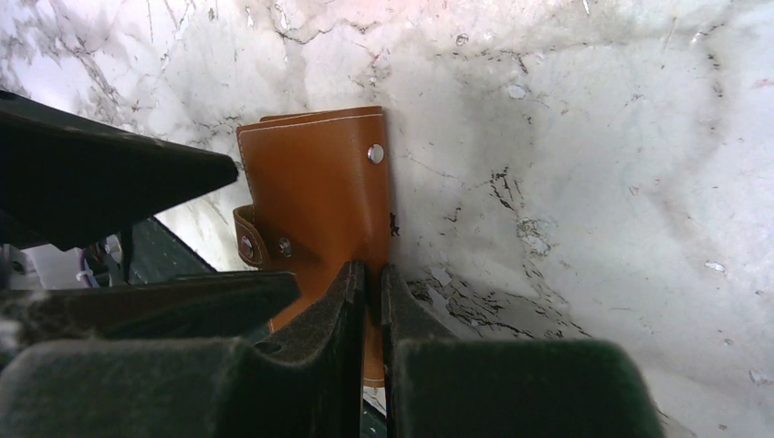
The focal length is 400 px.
The gap from the gripper tips to the brown card holder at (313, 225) is around 3 centimeters.
